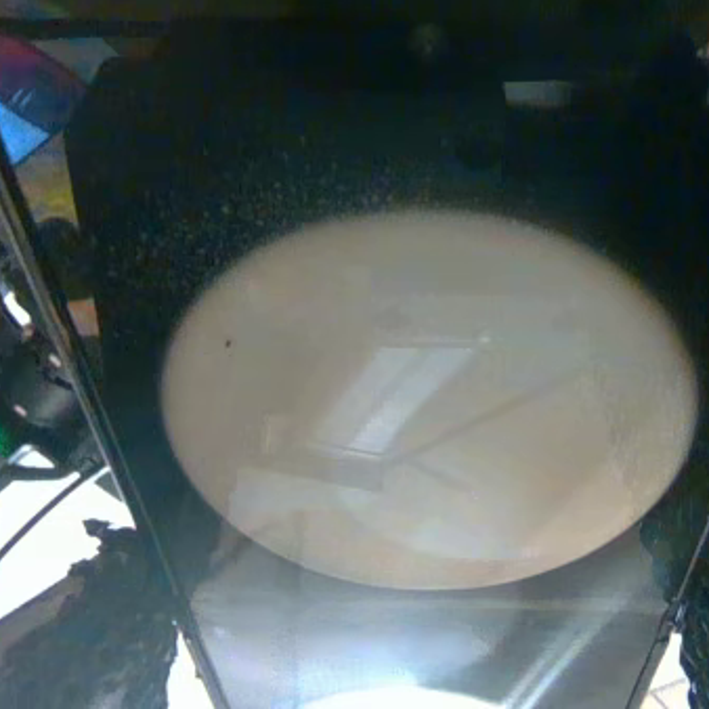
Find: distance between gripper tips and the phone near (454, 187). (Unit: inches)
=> 2.2 in
